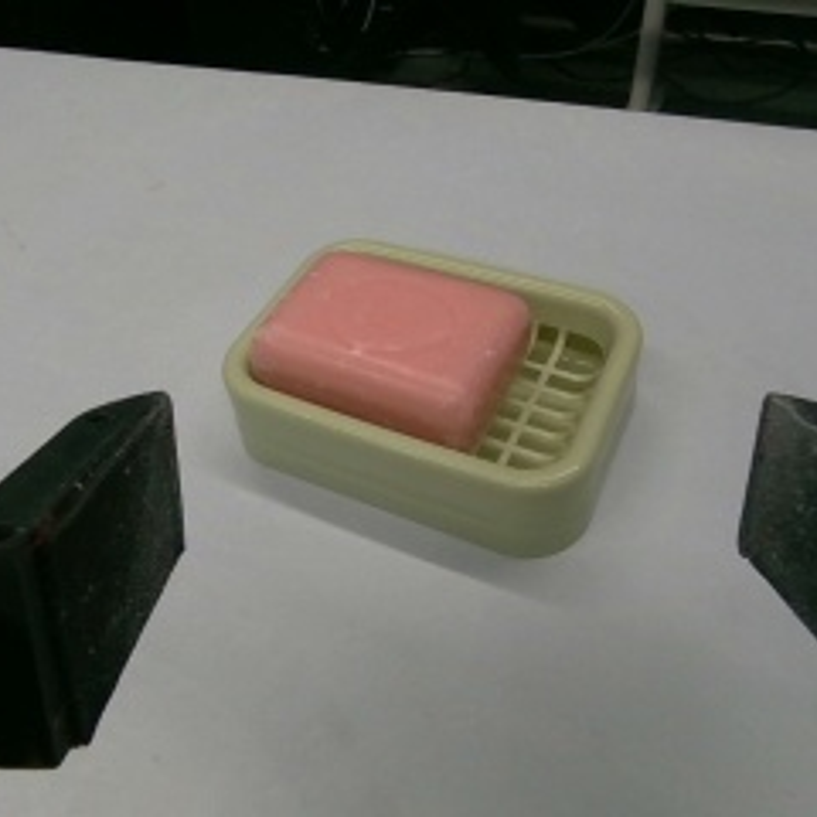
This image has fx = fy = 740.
Query: What is the true length of the pink soap bar, not its size in pixels?
Result: 7.6 cm.
Query: What's the range from the camera to the pink soap bar?
Result: 22.2 cm.
